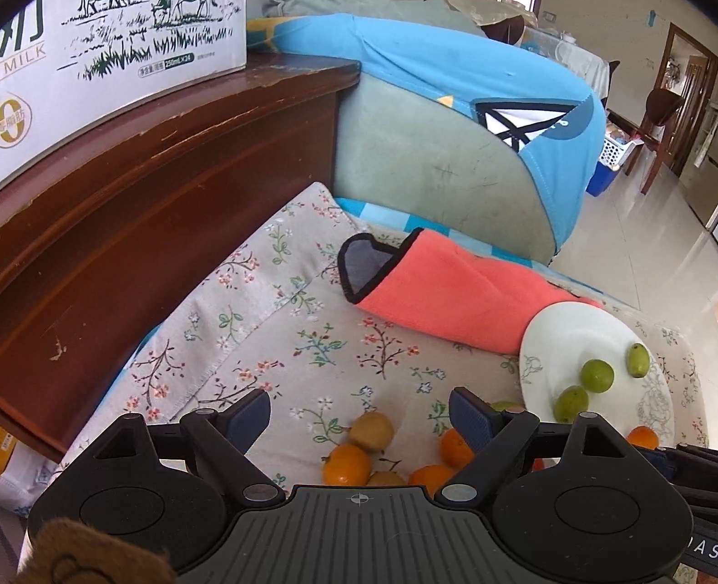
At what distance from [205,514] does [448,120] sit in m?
0.400

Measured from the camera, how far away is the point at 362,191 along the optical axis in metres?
0.458

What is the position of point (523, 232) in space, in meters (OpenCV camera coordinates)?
(0.204, -0.076, 0.386)

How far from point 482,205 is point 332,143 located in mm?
201

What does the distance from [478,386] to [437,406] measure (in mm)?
42

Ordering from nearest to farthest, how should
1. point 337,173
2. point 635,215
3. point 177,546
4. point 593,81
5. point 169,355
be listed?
point 177,546 < point 169,355 < point 337,173 < point 635,215 < point 593,81

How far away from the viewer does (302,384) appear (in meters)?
0.246

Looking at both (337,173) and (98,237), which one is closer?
(98,237)

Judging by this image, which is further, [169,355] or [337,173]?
[337,173]

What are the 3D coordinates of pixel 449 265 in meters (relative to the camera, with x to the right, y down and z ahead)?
(0.084, -0.025, 0.311)

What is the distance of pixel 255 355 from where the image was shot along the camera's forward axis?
0.262 m

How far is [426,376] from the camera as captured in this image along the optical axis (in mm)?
260

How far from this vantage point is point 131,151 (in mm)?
150

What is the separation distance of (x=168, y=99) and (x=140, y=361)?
0.644ft

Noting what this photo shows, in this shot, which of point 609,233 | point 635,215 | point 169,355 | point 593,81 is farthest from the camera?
point 593,81

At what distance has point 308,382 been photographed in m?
0.248

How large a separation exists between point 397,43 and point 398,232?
0.232 metres

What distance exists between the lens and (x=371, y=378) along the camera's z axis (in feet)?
0.833

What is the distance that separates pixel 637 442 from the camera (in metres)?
0.192

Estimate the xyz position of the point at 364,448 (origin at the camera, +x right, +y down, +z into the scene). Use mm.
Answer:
(4, 100, 202)

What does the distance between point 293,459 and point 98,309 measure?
169mm

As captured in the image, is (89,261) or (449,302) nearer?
(89,261)

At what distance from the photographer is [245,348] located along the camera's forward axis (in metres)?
0.267
